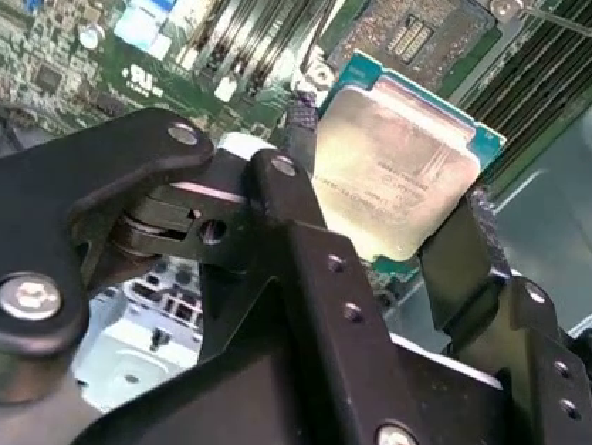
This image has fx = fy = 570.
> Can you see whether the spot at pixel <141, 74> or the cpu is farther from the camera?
The spot at pixel <141, 74>.
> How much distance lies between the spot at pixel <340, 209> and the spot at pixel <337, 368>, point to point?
84mm.
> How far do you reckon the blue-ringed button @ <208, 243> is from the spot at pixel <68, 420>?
This photo doesn't show any blue-ringed button.
